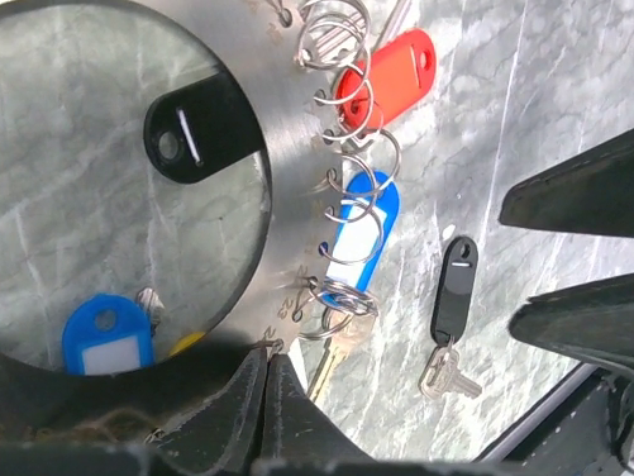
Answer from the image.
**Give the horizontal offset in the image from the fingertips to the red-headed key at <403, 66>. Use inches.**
1.7 in right

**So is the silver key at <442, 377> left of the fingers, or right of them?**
right

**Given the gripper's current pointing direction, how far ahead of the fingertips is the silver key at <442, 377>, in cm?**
about 3.8 cm

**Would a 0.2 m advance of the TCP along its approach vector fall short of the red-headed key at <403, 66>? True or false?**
false

